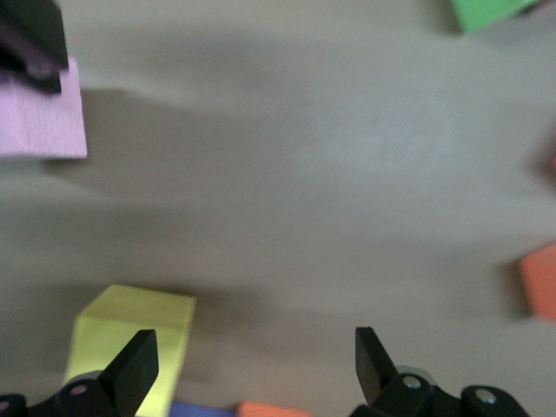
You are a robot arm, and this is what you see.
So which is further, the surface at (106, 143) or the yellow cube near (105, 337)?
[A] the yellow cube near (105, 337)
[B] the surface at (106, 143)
B
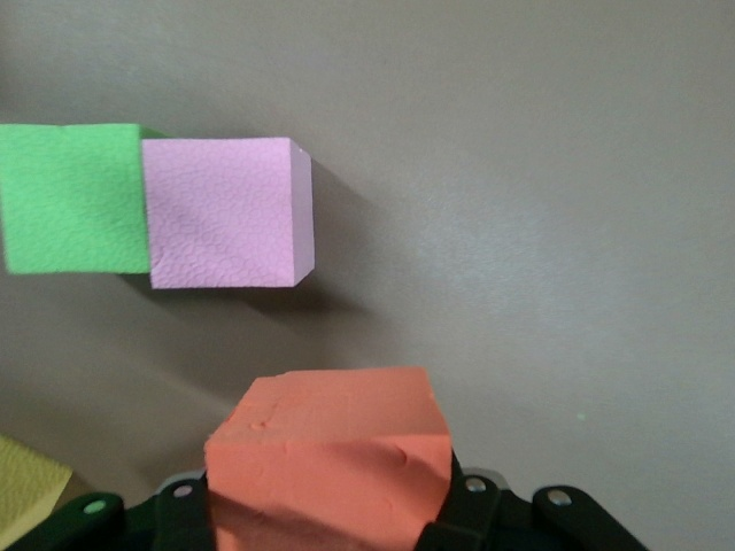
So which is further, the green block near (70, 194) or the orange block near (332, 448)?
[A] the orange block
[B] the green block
B
